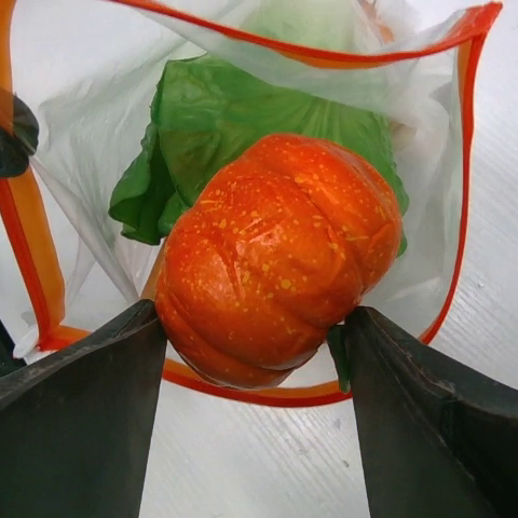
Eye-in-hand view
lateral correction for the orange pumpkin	Right by 0.7 cm
